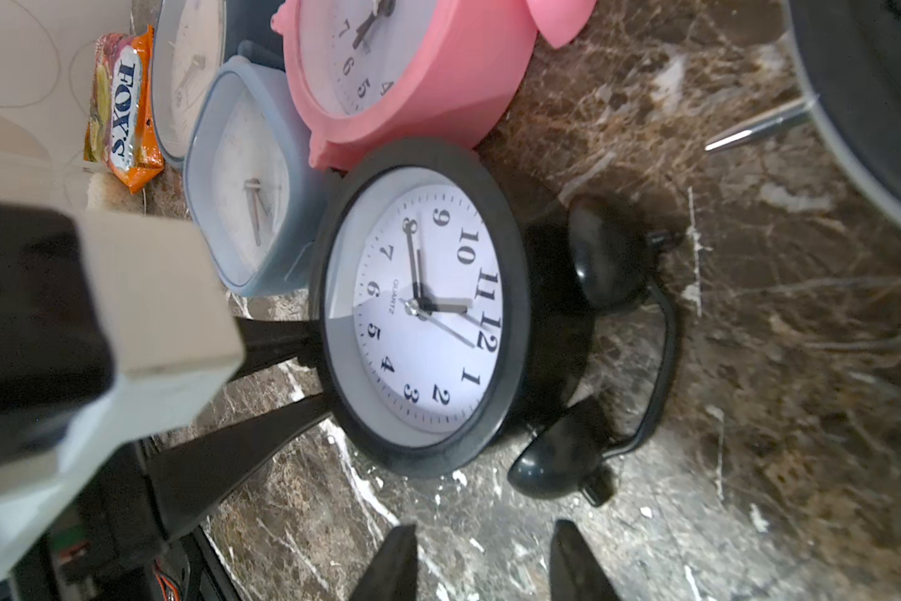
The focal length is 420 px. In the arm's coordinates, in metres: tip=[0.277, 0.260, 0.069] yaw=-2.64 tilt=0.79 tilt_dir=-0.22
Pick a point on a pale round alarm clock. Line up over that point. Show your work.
Pale round alarm clock: pixel (401, 21)
Spot straight below the gripper: (562, 490)
Offset right in the image ≈ -0.062 m
Offset up in the image ≈ 0.150 m
Image right, in the arm's axes = (cos(yaw), sin(yaw)) = (cos(-2.64), sin(-2.64)) = (-0.877, -0.481)
Image up, in the arm's axes = (-sin(yaw), cos(yaw)) = (0.481, -0.877)
Move = offset right × image right + offset up × image up = -0.062 × (-0.877, -0.481) + 0.150 × (0.481, -0.877) = (0.127, -0.102) m
Target = tip + move = (0.277, 0.260) + (0.127, -0.102) = (0.404, 0.158) m
Length of the move = √(0.127² + (-0.102)²) = 0.163 m
Lined up before the move (within 0.02 m)? 0.163 ≥ 0.02, so no
